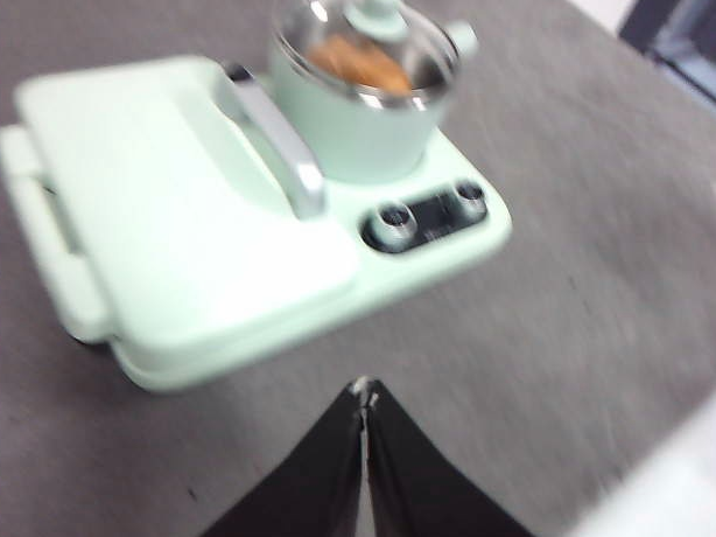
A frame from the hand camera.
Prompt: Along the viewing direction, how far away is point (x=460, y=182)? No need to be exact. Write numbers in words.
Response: forty-seven centimetres

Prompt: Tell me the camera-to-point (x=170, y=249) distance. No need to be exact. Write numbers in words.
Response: thirty-four centimetres

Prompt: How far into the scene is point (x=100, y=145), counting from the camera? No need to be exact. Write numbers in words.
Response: thirty-eight centimetres

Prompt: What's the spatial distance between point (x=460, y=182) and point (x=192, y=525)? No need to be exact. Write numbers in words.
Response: thirty-three centimetres

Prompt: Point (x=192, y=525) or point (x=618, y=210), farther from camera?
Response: point (x=618, y=210)

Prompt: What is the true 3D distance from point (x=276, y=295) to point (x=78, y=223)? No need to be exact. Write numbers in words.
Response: thirteen centimetres

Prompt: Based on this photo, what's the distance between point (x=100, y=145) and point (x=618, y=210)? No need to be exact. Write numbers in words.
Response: fifty-five centimetres

